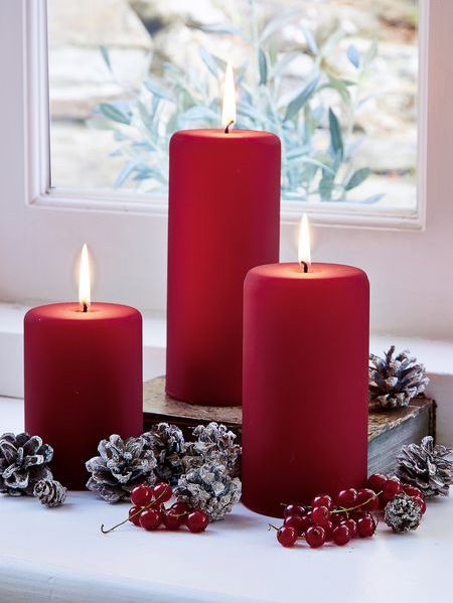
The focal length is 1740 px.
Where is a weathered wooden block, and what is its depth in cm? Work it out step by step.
Position in the image: (232, 417)
Edges: (143, 407), (433, 435)
Size in the image = √((433 − 143)² + (435 − 407)²) = 291 px
Physical size ≈ 19.3 cm
Depth = focal length × physical size / size in the image = 1740 × 19.3 / 291 = 115.4 cm
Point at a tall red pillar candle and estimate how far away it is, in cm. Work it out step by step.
Position in the image: (216, 253)
Edges: (198, 402), (231, 130)
Size in the image = √((231 − 198)² + (402 − 130)²) = 274 px
Physical size ≈ 18.1 cm
Depth = focal length × physical size / size in the image = 1740 × 18.1 / 274 = 114.9 cm
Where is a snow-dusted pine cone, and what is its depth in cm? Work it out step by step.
Position in the image: (120, 467)
Edges: (88, 488), (149, 449)
Size in the image = √((149 − 88)² + (488 − 449)²) = 72 px
Physical size ≈ 4.5 cm
Depth = focal length × physical size / size in the image = 1740 × 4.5 / 72 = 108.8 cm
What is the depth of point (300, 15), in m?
1.35
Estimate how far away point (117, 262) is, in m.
1.42
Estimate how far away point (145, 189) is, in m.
1.42
